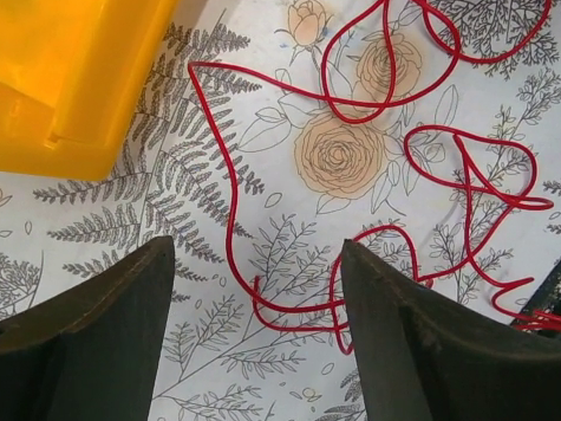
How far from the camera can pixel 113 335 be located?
0.09 metres

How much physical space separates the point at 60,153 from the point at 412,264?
0.512ft

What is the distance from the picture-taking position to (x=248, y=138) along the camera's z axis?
0.20 m

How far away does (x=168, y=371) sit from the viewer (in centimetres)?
23.2

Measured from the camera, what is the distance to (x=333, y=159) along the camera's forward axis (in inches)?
8.04

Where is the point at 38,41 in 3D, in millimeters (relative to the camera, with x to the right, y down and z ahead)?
(-102, -71, 188)

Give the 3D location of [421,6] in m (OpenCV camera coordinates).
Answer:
(0.057, -0.083, 0.187)

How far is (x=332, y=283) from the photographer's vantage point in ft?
0.71

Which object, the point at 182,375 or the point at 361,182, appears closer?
the point at 361,182

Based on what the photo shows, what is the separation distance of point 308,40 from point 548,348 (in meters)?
0.15

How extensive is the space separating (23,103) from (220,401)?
6.61 inches

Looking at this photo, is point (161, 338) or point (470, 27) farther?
point (470, 27)

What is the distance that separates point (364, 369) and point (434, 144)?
0.12 metres

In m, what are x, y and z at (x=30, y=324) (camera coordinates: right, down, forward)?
(-0.043, 0.019, 0.077)

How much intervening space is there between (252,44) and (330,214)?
0.267ft

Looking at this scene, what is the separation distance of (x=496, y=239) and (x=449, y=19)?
99 mm

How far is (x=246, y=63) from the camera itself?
0.634ft

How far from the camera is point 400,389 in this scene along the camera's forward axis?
90mm

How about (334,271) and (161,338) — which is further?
(334,271)

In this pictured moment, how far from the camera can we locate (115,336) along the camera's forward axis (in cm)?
9.1

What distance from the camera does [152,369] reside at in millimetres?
125

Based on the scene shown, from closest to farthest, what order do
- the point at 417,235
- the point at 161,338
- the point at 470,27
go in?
the point at 161,338
the point at 470,27
the point at 417,235

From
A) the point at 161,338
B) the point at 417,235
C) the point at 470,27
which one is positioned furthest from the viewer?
the point at 417,235
